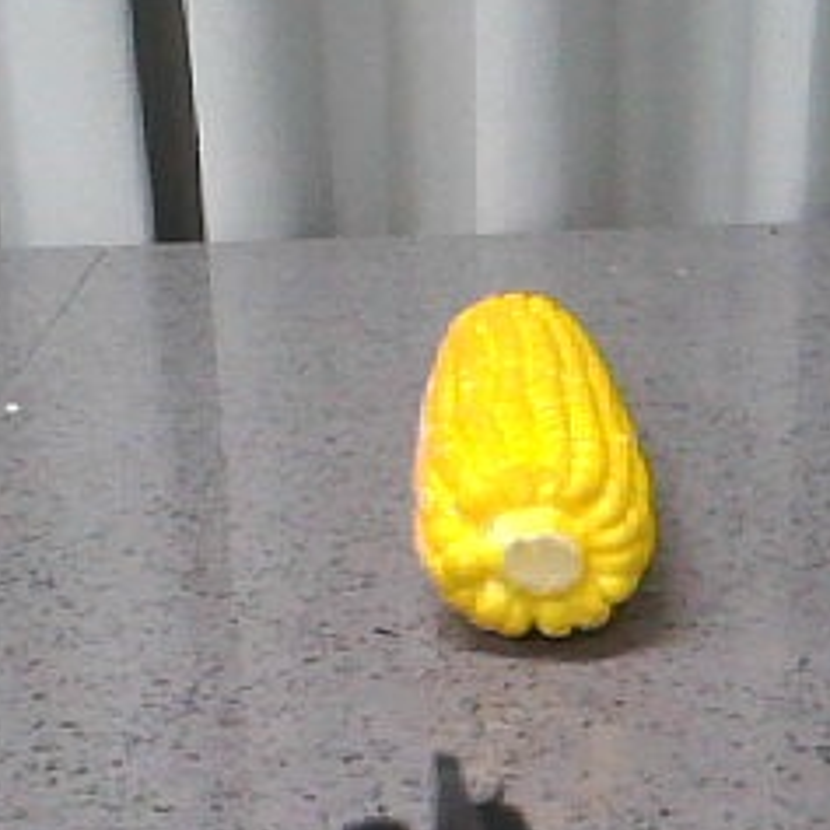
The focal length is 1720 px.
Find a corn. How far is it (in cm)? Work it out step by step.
Position in the image: (534, 457)
Edge pixels: (415, 464), (649, 464)
Size in pixels = 649 - 415 = 234 px
Actual size ≈ 5.1 cm
Distance = focal length * actual size / size in pixels = 1720 * 5.1 / 234 = 37.5 cm
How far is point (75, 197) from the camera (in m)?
0.70
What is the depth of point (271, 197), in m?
0.70
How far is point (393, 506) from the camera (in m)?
0.44
